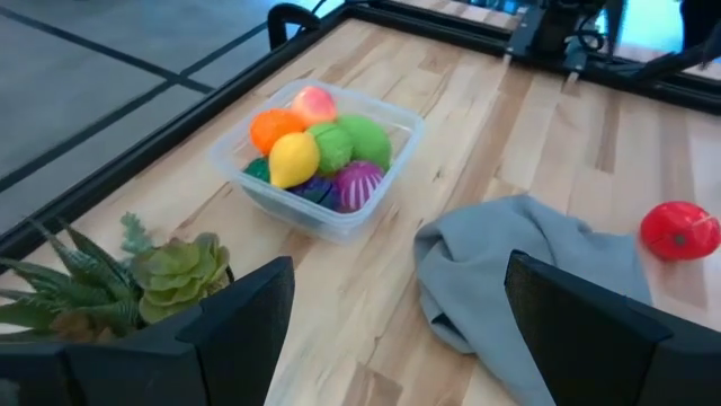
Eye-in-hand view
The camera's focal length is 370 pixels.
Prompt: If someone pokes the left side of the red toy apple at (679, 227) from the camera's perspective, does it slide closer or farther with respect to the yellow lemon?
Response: farther

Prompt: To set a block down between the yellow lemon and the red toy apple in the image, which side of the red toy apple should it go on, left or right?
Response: left

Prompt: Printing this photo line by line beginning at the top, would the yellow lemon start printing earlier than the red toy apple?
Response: yes

